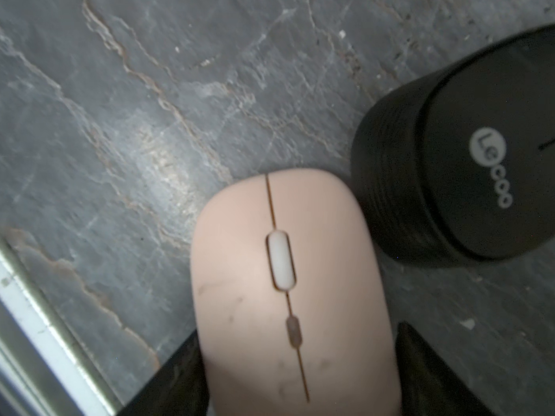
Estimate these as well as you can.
Q1. How far does the black mouse sit from the gripper fingertips? (in centimetres)
A1. Close to 7.7 centimetres.

